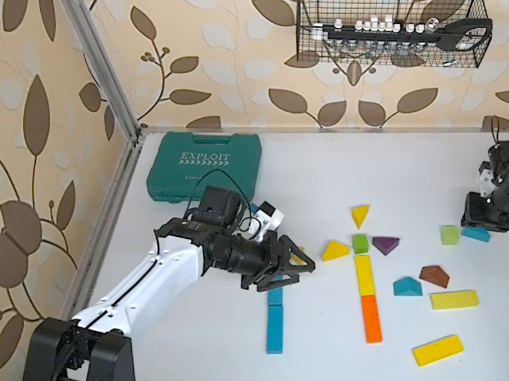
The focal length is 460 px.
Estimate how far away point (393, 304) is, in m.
0.921
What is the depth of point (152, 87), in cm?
116.4
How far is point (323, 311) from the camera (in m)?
0.917
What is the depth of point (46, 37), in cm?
91.9
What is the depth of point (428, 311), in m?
0.919
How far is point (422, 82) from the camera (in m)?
1.138
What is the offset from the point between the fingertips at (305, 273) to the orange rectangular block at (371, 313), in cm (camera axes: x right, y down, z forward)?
12.4, 9.8, 9.8
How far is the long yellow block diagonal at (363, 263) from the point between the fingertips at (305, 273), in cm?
21.2
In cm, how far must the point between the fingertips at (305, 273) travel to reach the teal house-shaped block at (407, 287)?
23.5
